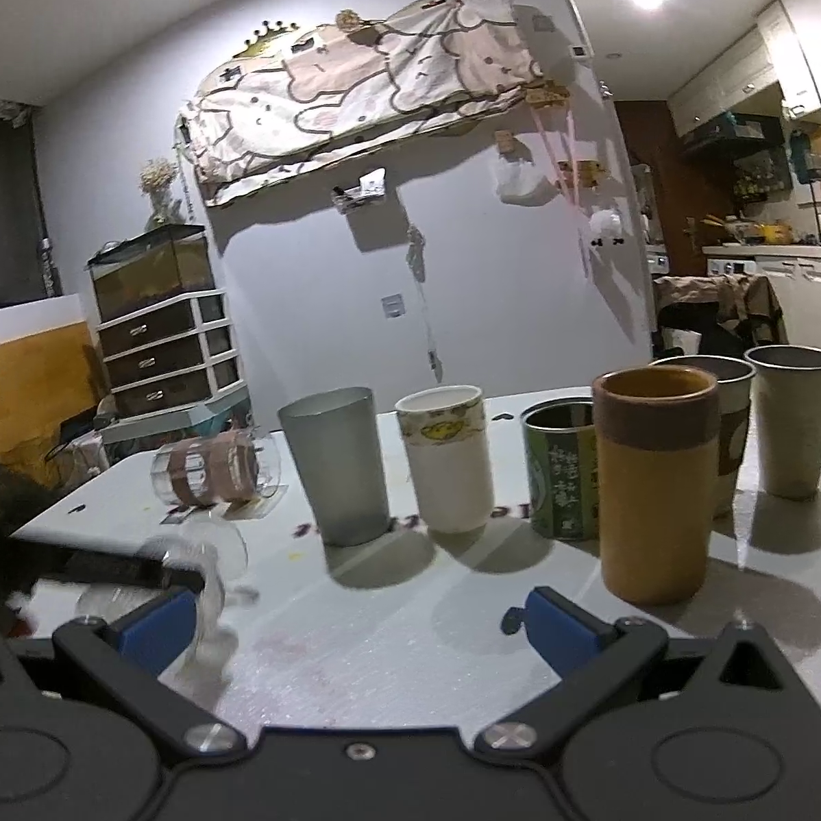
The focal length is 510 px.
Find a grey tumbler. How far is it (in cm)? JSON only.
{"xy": [332, 436], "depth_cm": 36.7}
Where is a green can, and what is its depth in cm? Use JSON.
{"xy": [560, 442], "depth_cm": 31.0}
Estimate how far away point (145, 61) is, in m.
1.13
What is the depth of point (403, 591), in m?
0.33
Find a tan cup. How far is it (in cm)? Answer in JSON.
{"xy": [656, 417], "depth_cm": 20.8}
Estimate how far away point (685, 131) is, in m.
2.23
